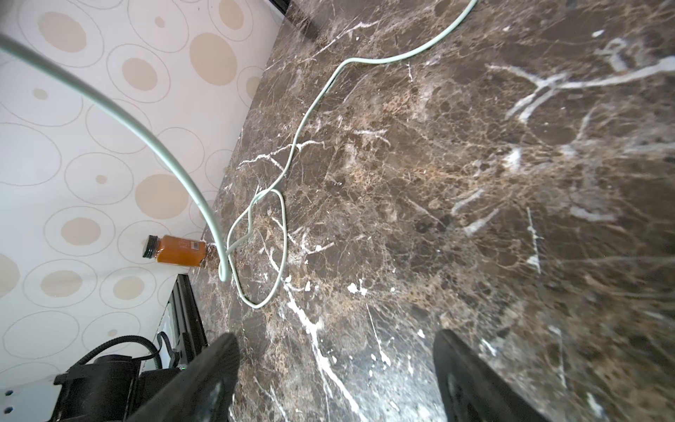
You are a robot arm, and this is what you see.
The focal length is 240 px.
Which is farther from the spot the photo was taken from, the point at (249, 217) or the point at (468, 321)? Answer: the point at (249, 217)
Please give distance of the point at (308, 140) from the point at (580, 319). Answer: 12.1 inches
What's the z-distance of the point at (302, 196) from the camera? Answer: 12.1 inches
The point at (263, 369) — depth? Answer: 10.5 inches
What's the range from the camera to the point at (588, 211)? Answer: 4.6 inches
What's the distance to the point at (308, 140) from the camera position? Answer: 13.3 inches
